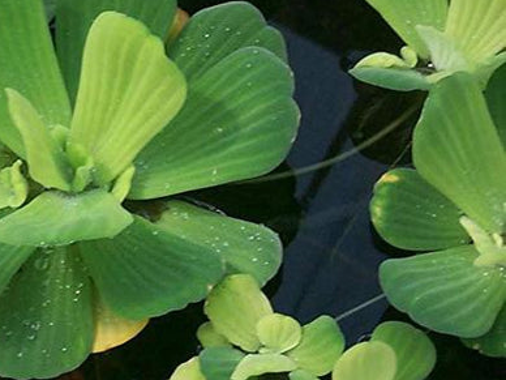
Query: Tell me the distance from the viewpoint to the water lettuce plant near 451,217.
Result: 60.9 centimetres
